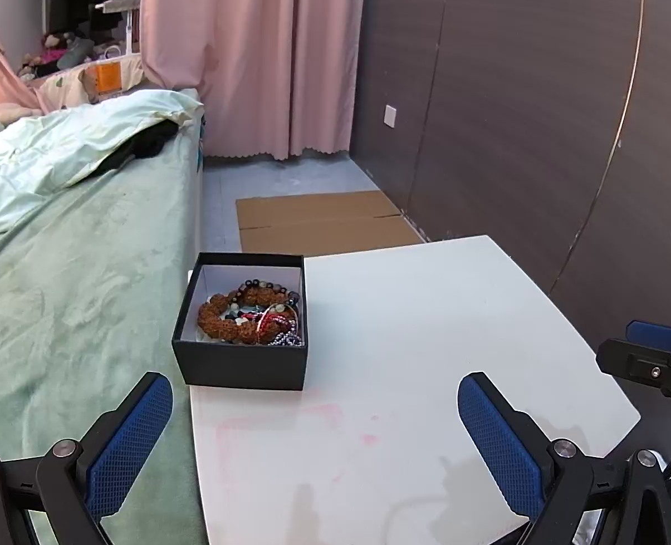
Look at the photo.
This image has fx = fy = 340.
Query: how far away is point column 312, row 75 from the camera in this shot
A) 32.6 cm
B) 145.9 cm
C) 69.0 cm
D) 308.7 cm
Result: B) 145.9 cm
